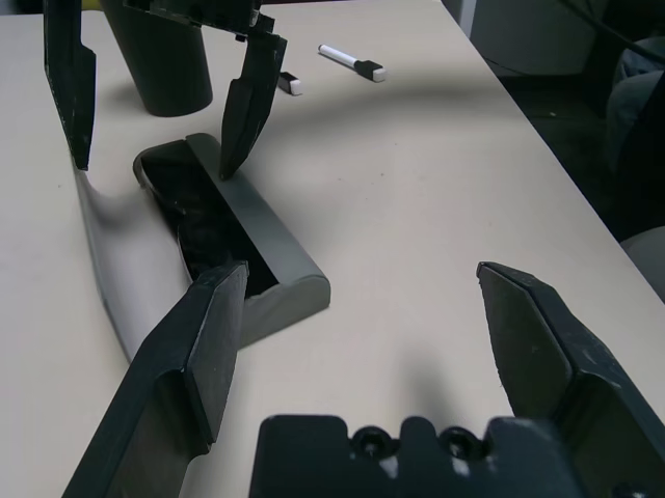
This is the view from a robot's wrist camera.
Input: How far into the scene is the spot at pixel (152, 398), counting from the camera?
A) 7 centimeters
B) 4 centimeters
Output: A) 7 centimeters
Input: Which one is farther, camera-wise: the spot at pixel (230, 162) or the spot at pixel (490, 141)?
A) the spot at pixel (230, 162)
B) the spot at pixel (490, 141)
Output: B) the spot at pixel (490, 141)
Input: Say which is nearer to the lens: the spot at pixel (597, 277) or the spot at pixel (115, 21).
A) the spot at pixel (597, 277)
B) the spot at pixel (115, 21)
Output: A) the spot at pixel (597, 277)
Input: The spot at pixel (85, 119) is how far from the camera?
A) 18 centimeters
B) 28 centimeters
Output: A) 18 centimeters
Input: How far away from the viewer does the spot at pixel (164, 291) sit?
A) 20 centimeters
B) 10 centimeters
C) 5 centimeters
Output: A) 20 centimeters
